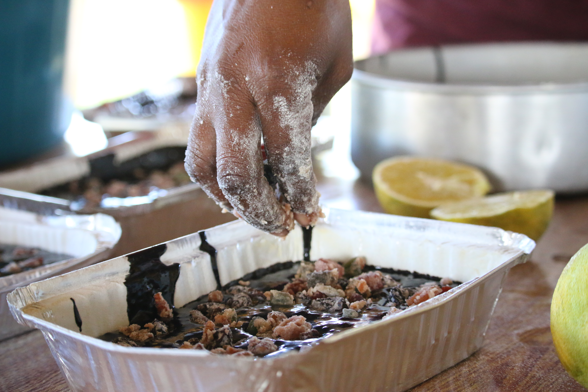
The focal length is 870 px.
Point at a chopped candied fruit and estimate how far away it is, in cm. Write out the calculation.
Location: (292, 328)
Endpoints: (273, 334), (309, 322)
Apparent size = √((309 - 273)² + (334 - 322)²) = 38 px
True size ≈ 1.7 cm
Depth = focal length · true size / apparent size = 870 · 1.7 / 38 = 38.9 cm
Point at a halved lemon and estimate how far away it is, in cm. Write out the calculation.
Location: (504, 211)
Endpoints: (430, 212), (553, 211)
Apparent size = √((553 - 430)² + (212 - 211)²) = 123 px
True size ≈ 7.2 cm
Depth = focal length · true size / apparent size = 870 · 7.2 / 123 = 50.9 cm
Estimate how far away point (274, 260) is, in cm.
48.0
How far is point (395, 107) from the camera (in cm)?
61.2
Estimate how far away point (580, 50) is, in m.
0.682
